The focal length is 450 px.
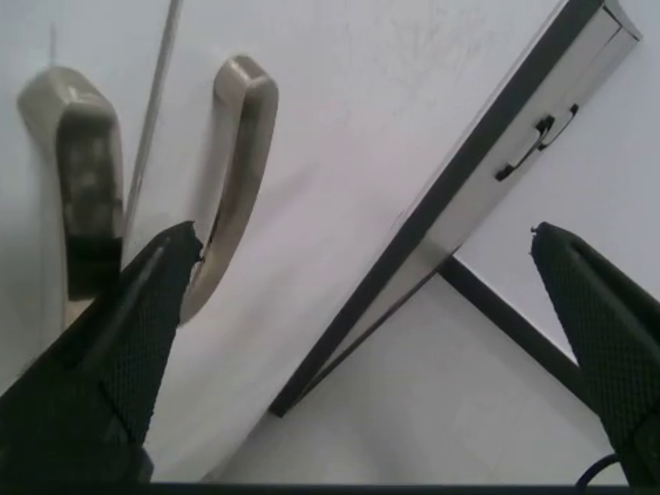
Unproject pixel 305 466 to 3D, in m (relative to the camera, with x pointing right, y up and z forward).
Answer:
(-0.051, -0.452, 0.908)

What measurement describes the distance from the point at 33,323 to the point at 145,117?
73mm

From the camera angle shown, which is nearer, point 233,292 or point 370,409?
point 233,292

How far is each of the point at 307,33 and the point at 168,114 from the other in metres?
0.07

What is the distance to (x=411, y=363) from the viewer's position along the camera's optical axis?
3.822 ft

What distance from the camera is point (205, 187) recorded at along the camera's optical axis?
0.17 m

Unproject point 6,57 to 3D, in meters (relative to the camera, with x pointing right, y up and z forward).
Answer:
(-0.067, 0.040, 0.092)

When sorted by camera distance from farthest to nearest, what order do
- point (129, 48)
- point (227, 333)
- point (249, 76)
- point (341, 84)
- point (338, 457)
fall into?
point (338, 457) > point (227, 333) > point (341, 84) > point (249, 76) > point (129, 48)

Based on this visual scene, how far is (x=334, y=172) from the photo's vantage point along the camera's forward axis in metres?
0.28

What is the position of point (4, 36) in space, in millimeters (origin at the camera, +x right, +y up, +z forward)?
(-66, 43, 89)

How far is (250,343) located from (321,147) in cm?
18.3

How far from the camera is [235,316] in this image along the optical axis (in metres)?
0.29

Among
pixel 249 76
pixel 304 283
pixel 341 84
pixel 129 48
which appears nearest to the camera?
pixel 129 48

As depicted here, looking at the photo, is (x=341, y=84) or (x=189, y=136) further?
(x=341, y=84)

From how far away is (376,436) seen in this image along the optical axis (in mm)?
1017

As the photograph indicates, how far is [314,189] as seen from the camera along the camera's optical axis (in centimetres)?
26.6

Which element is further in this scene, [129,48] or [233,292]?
[233,292]

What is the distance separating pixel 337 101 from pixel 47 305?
0.514 feet

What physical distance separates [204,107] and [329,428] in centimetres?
96.7

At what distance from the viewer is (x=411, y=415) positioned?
3.541 ft

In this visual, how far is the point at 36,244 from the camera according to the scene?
0.12 meters

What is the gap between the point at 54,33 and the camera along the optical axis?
0.10m

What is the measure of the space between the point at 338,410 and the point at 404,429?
16.7cm
